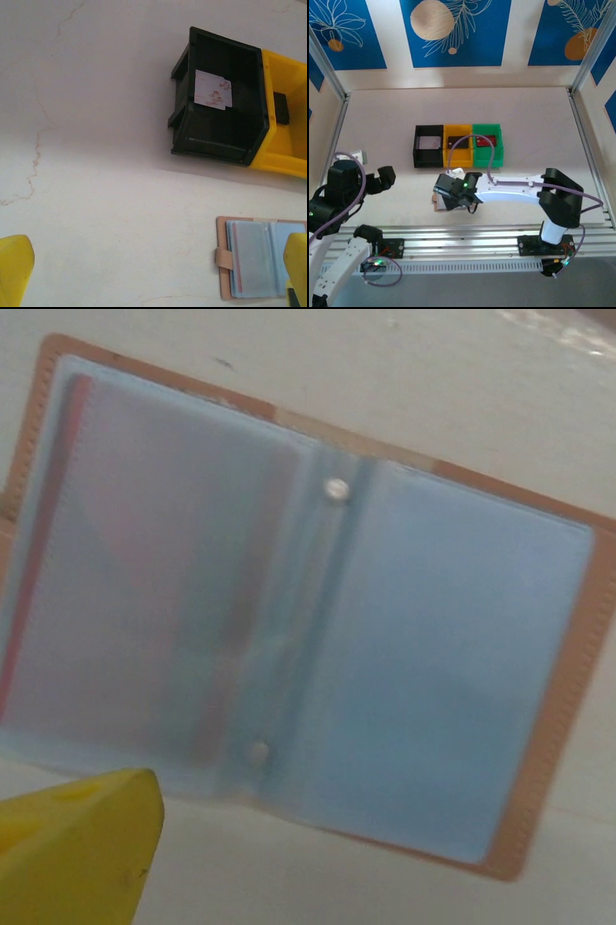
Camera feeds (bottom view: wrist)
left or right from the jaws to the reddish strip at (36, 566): Left.
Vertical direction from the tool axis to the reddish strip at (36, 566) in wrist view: Up.
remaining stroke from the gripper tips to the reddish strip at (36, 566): 4 centimeters.
